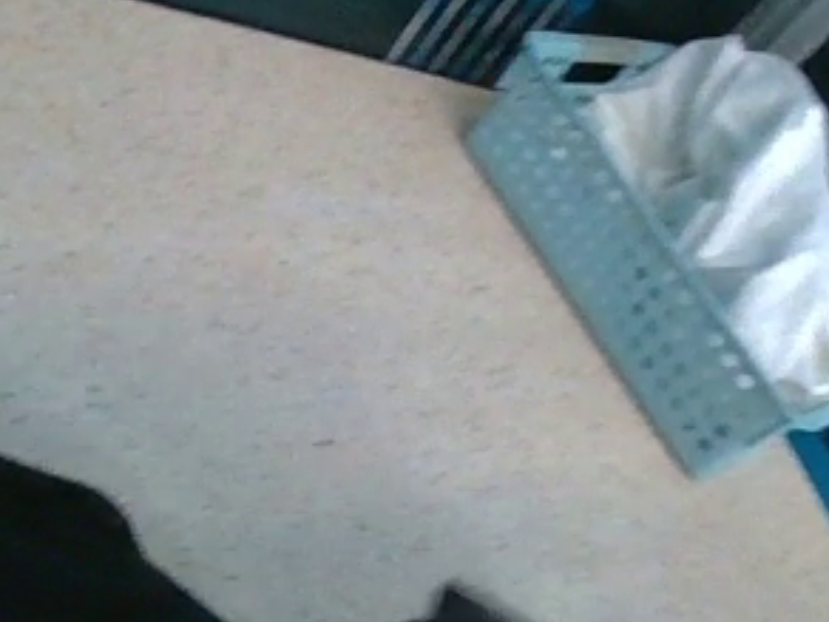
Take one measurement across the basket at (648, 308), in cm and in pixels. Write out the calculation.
True size ≈ 28.7 cm
Opposite edges: (546, 32), (690, 472)
Size in pixels = √((690 − 546)² + (472 − 32)²) = 463 px
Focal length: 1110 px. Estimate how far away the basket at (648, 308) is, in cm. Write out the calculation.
Depth = focal length × true size ÷ size in pixels = 1110 × 28.7 ÷ 463 = 68.8 cm
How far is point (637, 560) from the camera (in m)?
0.602
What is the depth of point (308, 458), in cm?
50.0
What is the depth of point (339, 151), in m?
0.638
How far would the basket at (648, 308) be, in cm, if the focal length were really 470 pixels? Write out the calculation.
Depth = focal length × true size ÷ size in pixels = 470 × 28.7 ÷ 463 = 29.1 cm
